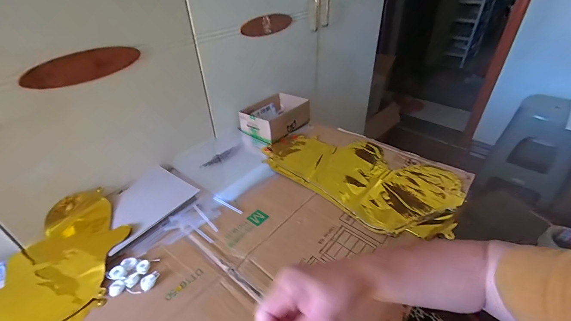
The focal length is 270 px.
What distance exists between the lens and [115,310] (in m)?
0.403

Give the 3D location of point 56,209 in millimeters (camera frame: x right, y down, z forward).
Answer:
(-451, 97, 539)

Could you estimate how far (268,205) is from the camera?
56.5 cm

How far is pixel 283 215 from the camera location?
0.542 meters

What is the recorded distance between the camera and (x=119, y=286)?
0.426 m

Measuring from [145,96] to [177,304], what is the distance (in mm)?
486

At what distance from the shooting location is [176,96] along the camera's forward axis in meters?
0.697

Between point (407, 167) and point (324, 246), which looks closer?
point (324, 246)

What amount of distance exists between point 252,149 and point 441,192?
527mm

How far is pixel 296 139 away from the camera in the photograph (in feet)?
2.575

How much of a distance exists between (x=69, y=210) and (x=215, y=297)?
36.9 centimetres

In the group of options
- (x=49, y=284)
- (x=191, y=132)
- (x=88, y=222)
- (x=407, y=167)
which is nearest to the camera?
(x=49, y=284)

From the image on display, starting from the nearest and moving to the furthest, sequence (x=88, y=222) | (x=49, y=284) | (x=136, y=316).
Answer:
(x=136, y=316) → (x=49, y=284) → (x=88, y=222)

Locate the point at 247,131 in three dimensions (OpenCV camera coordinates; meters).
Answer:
(-0.111, -0.084, 0.806)

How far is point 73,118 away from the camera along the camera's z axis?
599 mm

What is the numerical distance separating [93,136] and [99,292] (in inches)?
14.29

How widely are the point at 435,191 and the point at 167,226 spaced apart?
1.884ft

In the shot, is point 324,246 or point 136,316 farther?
point 324,246

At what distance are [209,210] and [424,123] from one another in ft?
8.320

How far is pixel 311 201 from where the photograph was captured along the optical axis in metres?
0.573

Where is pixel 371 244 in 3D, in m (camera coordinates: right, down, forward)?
(0.155, 0.151, 0.490)

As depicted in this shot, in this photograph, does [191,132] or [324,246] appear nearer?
[324,246]

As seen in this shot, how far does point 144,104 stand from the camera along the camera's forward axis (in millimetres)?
669
